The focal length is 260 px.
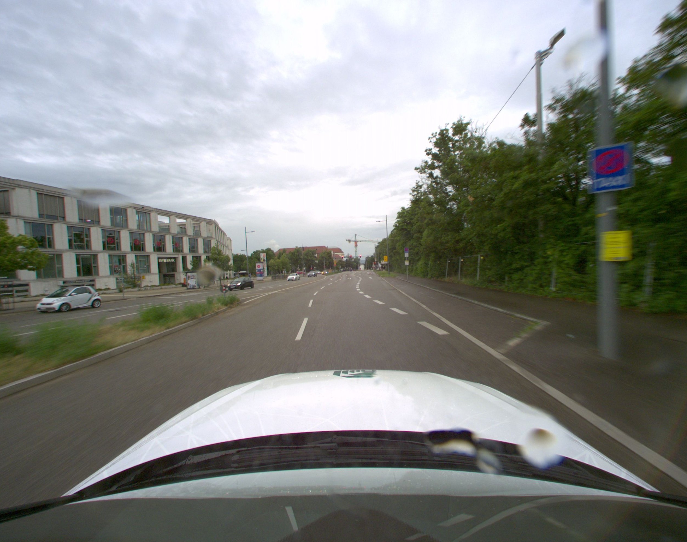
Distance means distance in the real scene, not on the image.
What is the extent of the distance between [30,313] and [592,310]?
2747 cm

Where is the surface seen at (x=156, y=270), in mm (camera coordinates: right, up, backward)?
(-35427, 49, -51682)

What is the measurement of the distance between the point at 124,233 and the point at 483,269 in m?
55.1

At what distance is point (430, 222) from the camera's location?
958 inches

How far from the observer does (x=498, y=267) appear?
13558mm

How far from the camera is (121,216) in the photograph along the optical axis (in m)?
46.2

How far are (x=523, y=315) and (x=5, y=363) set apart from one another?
1078 cm

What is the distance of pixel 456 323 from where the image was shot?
6973 millimetres

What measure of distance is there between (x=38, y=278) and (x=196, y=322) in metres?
44.3

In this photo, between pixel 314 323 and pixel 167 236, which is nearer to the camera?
pixel 314 323

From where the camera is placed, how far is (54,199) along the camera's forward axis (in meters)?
37.9

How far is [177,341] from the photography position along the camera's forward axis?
6.25 metres

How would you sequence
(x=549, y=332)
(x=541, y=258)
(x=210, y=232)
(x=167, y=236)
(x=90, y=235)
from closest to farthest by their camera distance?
(x=549, y=332), (x=541, y=258), (x=90, y=235), (x=167, y=236), (x=210, y=232)

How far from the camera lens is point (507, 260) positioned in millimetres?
13092

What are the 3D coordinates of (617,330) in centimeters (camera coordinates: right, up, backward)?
(539, -115, -505)

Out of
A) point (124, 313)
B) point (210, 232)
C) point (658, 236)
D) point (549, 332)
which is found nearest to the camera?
point (549, 332)

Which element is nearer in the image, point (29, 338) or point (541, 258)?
point (29, 338)

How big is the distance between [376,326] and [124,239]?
180 ft

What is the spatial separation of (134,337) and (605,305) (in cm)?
1237

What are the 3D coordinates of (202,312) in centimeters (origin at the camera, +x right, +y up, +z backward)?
(-494, -143, -947)

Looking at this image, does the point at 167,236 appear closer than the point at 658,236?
No

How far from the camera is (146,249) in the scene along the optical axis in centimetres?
4997

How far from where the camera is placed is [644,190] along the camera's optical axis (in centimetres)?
699
